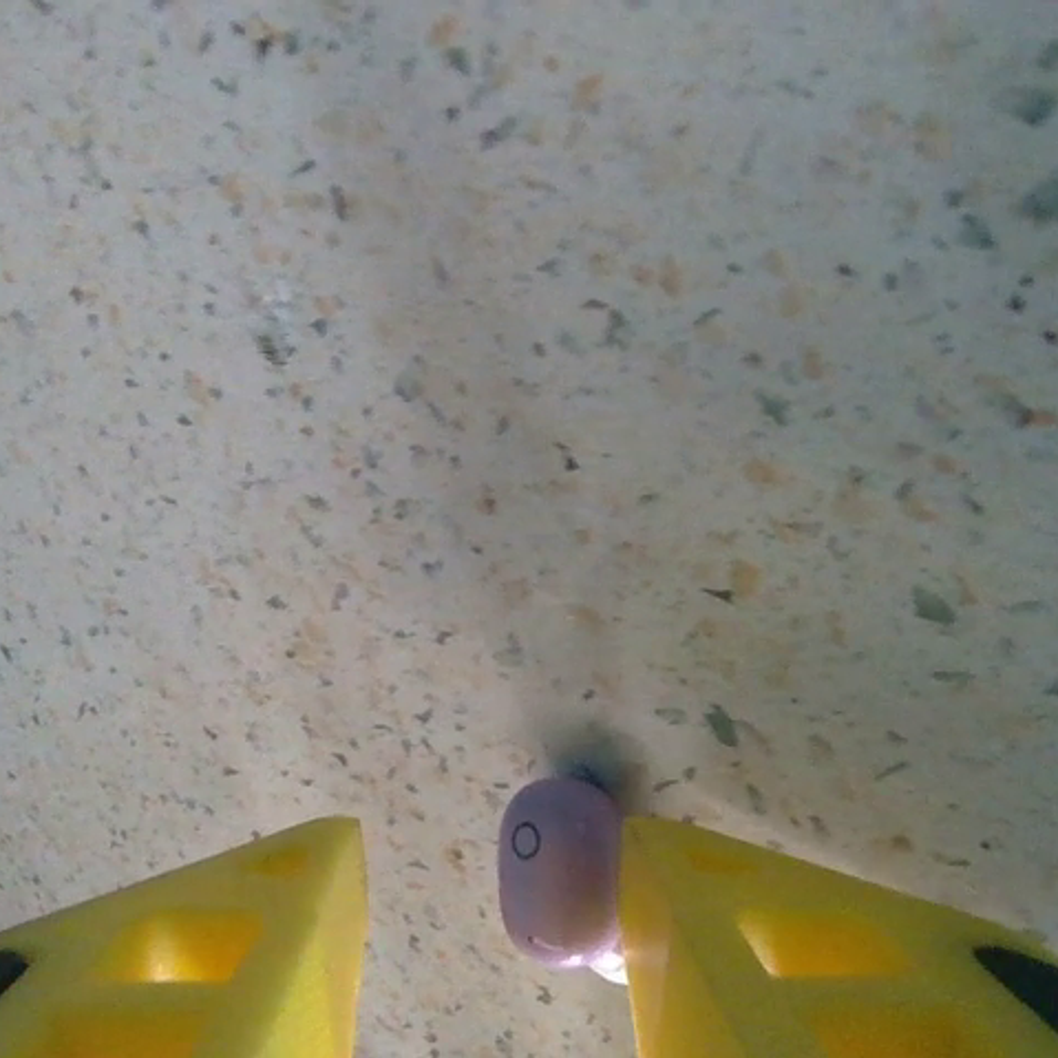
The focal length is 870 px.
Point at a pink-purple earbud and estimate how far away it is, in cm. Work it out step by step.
Position in the image: (557, 851)
Endpoints: (560, 776), (562, 968)
Span in pixels = √((562 − 560)² + (968 − 776)²) = 192 px
Real span ≈ 2.2 cm
Distance = focal length × real span / span in pixels = 870 × 2.2 / 192 = 10.0 cm
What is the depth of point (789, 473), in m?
0.082
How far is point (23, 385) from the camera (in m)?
0.145
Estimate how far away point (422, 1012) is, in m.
0.148
